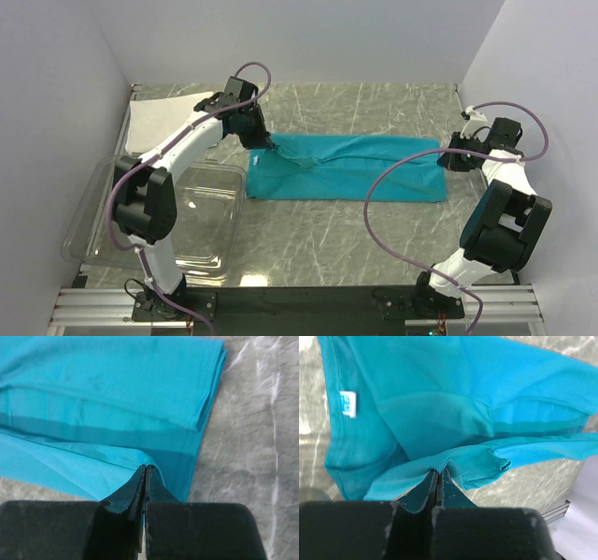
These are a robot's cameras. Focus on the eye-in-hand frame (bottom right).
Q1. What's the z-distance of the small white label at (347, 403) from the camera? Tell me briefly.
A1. 19.9 cm or so.

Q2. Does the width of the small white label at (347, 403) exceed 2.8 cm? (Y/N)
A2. N

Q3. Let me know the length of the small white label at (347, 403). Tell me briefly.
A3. 2.7 cm end to end.

